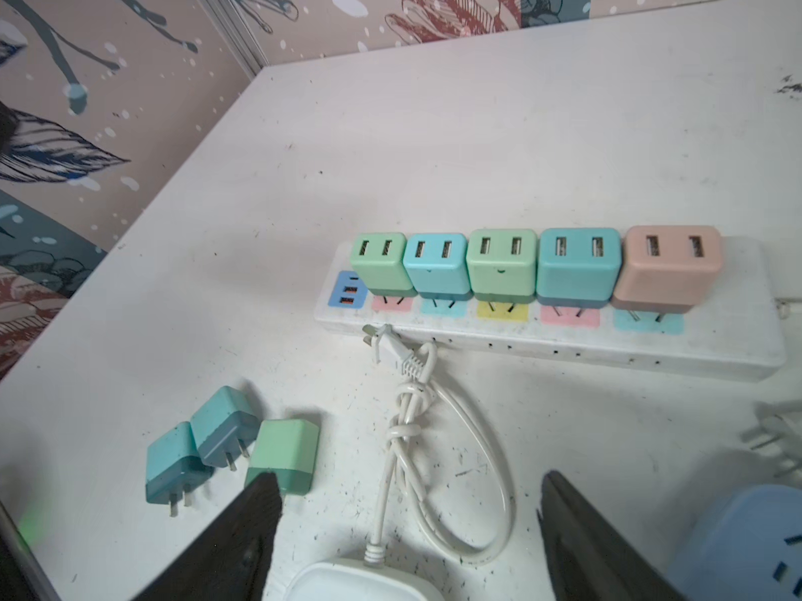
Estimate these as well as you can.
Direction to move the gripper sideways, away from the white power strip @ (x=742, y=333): left.
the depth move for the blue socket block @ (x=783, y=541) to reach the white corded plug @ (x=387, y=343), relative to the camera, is farther
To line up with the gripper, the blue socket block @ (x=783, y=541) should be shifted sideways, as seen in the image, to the left.
